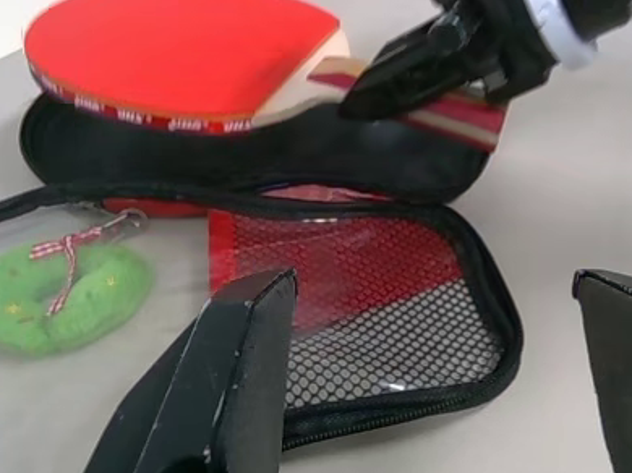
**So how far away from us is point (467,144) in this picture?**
0.317 m

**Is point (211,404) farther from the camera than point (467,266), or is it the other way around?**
point (467,266)

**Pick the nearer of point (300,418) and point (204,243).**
point (300,418)

